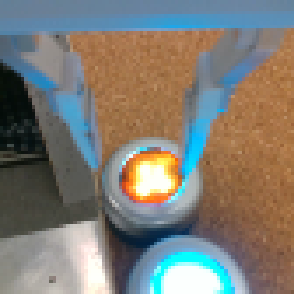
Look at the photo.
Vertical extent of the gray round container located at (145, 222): 4.0 cm
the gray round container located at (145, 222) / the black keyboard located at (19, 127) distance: 157.7 cm
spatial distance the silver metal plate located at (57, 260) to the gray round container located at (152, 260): 52.8 cm
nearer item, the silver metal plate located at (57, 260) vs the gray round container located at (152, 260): The gray round container
